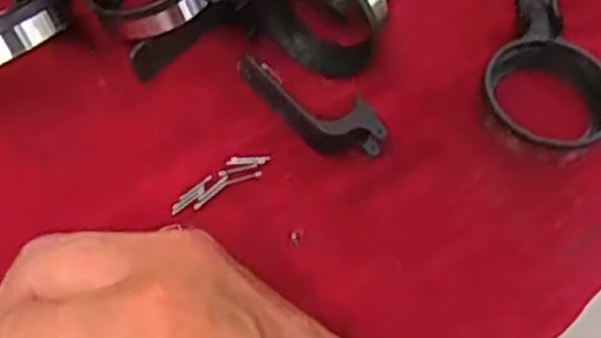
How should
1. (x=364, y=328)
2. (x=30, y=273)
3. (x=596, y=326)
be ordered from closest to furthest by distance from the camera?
(x=30, y=273) → (x=364, y=328) → (x=596, y=326)

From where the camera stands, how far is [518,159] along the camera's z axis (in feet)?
1.362

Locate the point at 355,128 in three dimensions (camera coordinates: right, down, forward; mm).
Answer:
(28, -20, 401)

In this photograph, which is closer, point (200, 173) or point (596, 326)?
point (200, 173)

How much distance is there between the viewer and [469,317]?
387 mm

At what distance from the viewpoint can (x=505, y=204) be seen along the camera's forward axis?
41.0 centimetres

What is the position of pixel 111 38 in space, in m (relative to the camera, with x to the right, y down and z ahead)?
(-0.104, -0.072, 0.424)

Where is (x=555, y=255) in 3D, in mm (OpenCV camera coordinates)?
(132, 45, 408)

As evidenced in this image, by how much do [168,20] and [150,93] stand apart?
4.4 cm

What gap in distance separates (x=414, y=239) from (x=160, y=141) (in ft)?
0.466

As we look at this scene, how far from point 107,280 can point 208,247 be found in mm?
35

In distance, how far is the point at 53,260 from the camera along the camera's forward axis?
10.29 inches

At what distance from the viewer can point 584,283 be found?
1.330ft

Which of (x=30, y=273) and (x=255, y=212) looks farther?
(x=255, y=212)

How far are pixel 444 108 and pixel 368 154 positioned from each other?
0.169ft

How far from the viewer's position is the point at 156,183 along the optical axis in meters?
0.396

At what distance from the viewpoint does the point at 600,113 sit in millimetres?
438

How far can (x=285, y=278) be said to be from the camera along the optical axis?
0.379 m

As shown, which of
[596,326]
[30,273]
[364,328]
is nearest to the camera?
[30,273]

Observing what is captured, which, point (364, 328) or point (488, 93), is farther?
point (488, 93)

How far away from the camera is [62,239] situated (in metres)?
0.263

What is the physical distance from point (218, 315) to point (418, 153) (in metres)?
0.205

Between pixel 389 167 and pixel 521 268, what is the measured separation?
0.085 meters
